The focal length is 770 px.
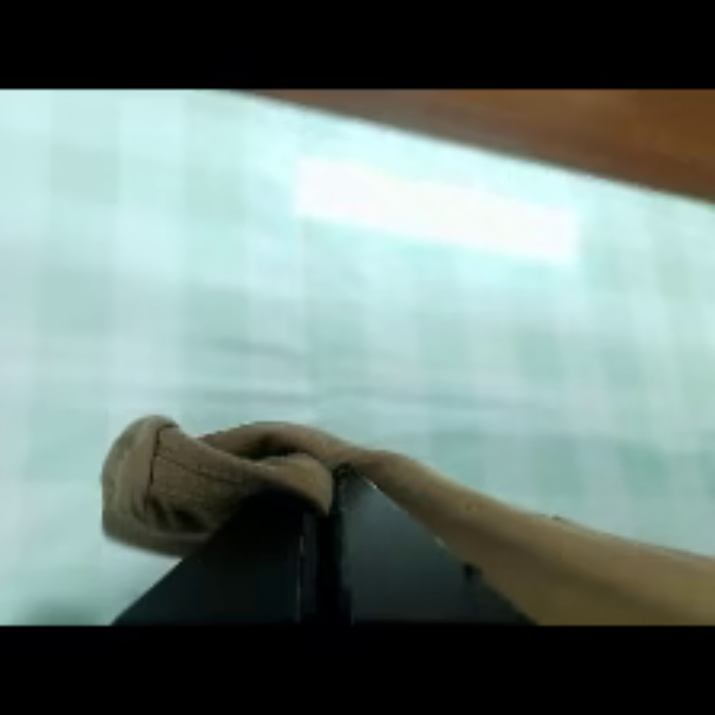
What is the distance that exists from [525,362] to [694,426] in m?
0.15

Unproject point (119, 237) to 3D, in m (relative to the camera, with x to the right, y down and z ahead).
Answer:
(-0.123, -0.076, 0.441)

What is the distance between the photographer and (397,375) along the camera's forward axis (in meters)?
0.49

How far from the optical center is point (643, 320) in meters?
0.60

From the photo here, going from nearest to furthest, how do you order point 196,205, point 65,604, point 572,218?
1. point 65,604
2. point 196,205
3. point 572,218

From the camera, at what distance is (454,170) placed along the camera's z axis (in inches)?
22.36

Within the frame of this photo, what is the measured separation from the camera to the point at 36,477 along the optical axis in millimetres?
378

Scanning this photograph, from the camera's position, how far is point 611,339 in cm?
57.4

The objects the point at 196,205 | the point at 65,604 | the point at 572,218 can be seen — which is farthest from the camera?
the point at 572,218

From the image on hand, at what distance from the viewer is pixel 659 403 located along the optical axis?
22.54 inches

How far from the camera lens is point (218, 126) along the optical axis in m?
0.49

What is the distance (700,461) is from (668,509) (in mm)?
55

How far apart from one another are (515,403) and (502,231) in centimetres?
13.5

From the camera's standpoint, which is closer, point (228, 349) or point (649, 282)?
point (228, 349)

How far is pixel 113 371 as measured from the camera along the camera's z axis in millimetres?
413

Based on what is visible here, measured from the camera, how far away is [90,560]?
0.38 m

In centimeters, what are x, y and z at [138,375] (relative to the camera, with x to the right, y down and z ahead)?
(-10.6, 0.3, 41.8)

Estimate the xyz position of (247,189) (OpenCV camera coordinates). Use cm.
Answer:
(-5.5, -11.5, 48.8)

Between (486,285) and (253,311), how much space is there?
17.8 cm

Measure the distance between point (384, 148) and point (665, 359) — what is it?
0.27 meters

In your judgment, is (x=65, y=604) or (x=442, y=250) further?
(x=442, y=250)

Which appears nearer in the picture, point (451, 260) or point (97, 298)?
point (97, 298)

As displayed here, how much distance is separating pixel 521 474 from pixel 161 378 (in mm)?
239
